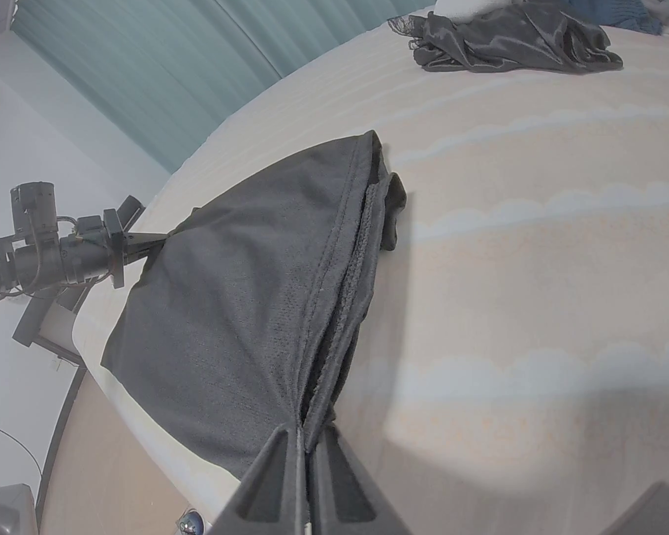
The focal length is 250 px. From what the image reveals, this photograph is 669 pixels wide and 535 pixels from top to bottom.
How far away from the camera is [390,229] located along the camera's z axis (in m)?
0.131

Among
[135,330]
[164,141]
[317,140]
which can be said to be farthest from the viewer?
[164,141]

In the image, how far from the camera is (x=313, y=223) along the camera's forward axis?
0.489 ft

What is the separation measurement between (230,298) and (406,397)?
4.30 inches

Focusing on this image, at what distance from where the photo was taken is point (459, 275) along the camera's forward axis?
0.348 feet

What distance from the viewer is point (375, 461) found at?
3.00 inches

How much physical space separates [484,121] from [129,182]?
2744 mm

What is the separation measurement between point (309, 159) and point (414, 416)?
18.1 cm

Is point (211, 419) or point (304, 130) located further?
point (304, 130)

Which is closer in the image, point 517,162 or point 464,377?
point 464,377

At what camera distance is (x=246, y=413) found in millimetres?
100

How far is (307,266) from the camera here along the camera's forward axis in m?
0.128

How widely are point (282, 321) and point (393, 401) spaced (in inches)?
2.33

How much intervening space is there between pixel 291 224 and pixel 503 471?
0.156 metres

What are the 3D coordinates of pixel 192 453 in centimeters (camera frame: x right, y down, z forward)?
(-7.9, 10.6, 10.8)

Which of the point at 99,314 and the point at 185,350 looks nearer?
the point at 185,350

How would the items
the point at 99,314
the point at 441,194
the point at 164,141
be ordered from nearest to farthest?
the point at 441,194 → the point at 99,314 → the point at 164,141

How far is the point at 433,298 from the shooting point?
4.17 inches

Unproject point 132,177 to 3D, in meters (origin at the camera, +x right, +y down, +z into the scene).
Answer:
(-1.877, -0.904, 1.913)

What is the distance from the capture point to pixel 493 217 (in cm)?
11.4

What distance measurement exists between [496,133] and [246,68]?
1833 mm

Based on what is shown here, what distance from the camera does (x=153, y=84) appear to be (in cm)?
144.1

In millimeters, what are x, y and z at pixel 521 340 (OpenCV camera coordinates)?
(67, 24, 78)
